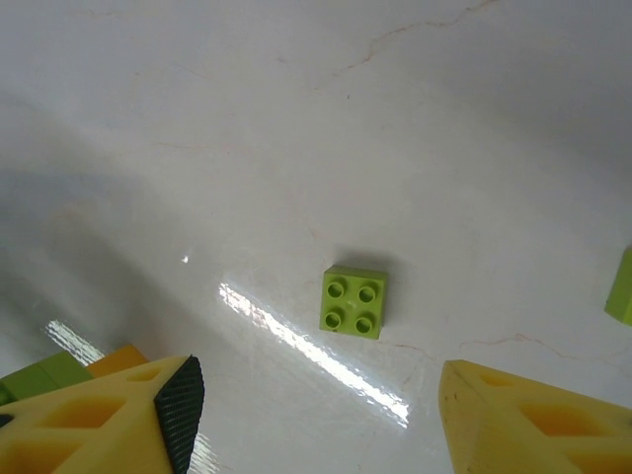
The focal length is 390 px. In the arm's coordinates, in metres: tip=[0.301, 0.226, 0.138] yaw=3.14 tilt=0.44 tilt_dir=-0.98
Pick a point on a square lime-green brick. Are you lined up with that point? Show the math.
Square lime-green brick: at (354, 291)
Spot straight below the gripper: (372, 283)
Error right in the picture ≈ -0.009 m
Error up in the picture ≈ -0.005 m
Picture right, in the arm's axes = (cos(yaw), sin(yaw)) = (cos(3.14), sin(3.14)) = (-1.000, 0.002)
Picture up, in the arm's axes = (-sin(yaw), cos(yaw)) = (-0.002, -1.000)
Move = error right · picture right + error up · picture up = -0.009 · (-1.000, 0.002) + (-0.005) · (-0.002, -1.000) = (0.009, 0.005) m
Goal = tip + move = (0.301, 0.226) + (0.009, 0.005) = (0.310, 0.231) m
Distance to move = √(0.009² + 0.005²) = 0.010 m
Lined up (within 0.02 m)? 0.010 < 0.02, so yes
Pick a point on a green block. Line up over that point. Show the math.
Green block: at (62, 367)
Spot straight below the gripper: (372, 283)
Error right in the picture ≈ -0.170 m
Error up in the picture ≈ -0.053 m
Picture right, in the arm's axes = (cos(yaw), sin(yaw)) = (cos(3.14), sin(3.14)) = (-1.000, 0.002)
Picture up, in the arm's axes = (-sin(yaw), cos(yaw)) = (-0.002, -1.000)
Move = error right · picture right + error up · picture up = -0.170 · (-1.000, 0.002) + (-0.053) · (-0.002, -1.000) = (0.170, 0.053) m
Goal = tip + move = (0.301, 0.226) + (0.170, 0.053) = (0.471, 0.279) m
Distance to move = √(0.170² + 0.053²) = 0.178 m
Lined up already (within 0.02 m)? 0.178 ≥ 0.02, so no
